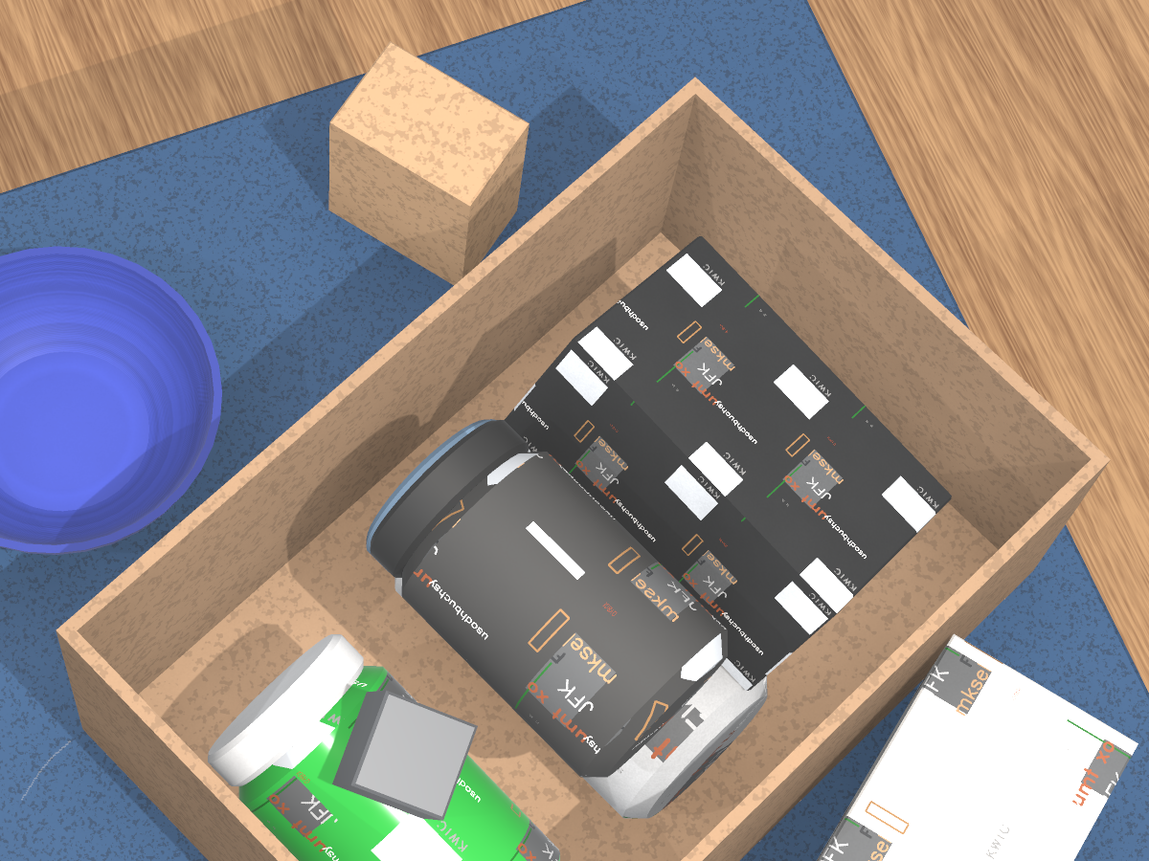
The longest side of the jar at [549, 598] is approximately 11 cm.
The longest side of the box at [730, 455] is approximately 13 cm.
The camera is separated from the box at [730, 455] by 101 cm.
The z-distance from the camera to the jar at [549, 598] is 97 cm.
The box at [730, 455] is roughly 9 cm across.
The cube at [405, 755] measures 4 cm across.
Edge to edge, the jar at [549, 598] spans 7 cm.
